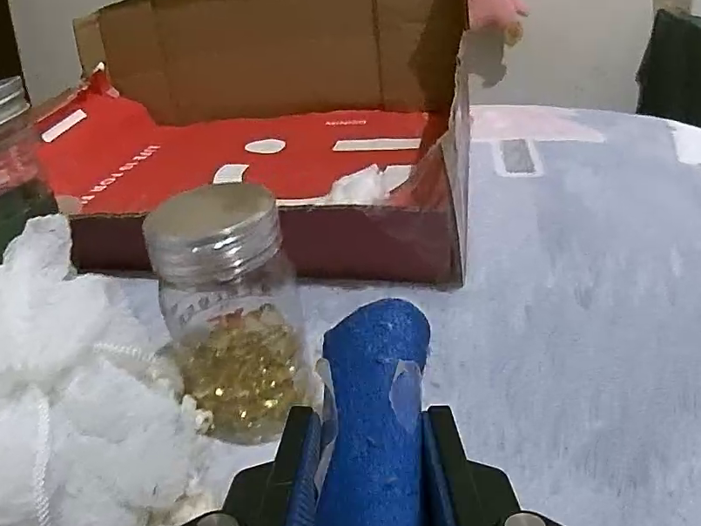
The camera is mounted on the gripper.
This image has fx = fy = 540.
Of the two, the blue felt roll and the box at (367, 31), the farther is the box.
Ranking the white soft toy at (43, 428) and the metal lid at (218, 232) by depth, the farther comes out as the metal lid.
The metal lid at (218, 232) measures 38 mm across.
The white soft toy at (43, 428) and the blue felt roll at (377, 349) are 82 mm apart.
